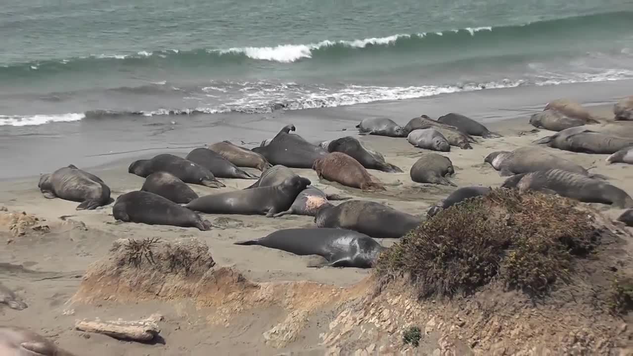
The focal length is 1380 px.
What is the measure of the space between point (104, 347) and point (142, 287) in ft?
4.22

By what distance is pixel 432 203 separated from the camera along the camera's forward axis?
675 inches

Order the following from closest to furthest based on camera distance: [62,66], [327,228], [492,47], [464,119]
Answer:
1. [327,228]
2. [464,119]
3. [62,66]
4. [492,47]

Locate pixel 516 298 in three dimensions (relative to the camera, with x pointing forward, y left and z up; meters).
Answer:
(8.30, -1.20, -0.73)

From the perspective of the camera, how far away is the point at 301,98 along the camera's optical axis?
35.2 m

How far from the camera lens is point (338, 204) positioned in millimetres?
15547

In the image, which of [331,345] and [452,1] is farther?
[452,1]

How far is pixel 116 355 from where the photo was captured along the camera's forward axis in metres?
9.28

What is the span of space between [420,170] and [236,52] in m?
27.9

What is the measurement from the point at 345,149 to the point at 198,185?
3.29m

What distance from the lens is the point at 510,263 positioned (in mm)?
8383

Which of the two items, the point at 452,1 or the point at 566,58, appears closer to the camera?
the point at 566,58

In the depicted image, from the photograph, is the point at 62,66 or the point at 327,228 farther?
the point at 62,66

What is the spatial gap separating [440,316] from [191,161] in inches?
466

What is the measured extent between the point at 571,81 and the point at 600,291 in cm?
3270

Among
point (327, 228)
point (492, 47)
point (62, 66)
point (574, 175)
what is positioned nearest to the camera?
point (327, 228)

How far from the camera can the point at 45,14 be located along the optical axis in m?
56.8

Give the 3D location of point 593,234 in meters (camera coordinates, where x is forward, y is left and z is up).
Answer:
(8.97, -1.80, -0.37)

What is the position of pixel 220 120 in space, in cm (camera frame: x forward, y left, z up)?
(3025, 210, 125)

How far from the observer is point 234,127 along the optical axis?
28.8 m

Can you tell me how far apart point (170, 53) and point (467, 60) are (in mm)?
10220

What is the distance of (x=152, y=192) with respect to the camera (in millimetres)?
17734

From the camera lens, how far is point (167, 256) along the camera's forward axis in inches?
428
